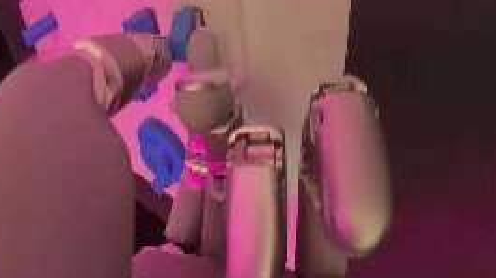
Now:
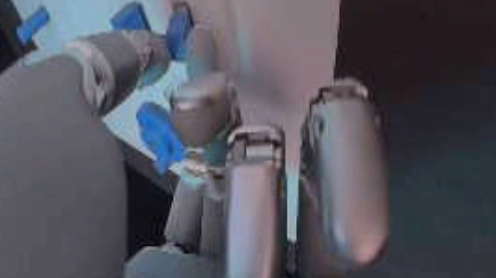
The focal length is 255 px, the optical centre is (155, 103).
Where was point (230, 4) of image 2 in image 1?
[242, 12]
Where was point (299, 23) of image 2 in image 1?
[308, 32]
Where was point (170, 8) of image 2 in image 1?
[182, 15]
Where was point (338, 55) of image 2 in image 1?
[347, 64]
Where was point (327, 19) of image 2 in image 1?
[335, 28]
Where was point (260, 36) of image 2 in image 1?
[269, 45]
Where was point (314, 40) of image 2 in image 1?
[322, 49]
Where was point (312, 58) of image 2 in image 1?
[319, 68]
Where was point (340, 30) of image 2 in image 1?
[347, 39]
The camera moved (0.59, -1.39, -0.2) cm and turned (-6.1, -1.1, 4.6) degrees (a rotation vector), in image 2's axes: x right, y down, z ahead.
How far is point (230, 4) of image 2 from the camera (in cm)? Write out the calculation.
In image 1: (242, 12)
Lens distortion: too large to triangulate
Estimated depth: about 11.7 cm
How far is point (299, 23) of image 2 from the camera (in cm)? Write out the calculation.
In image 1: (308, 32)
Lens distortion: too large to triangulate
Estimated depth: about 9.8 cm
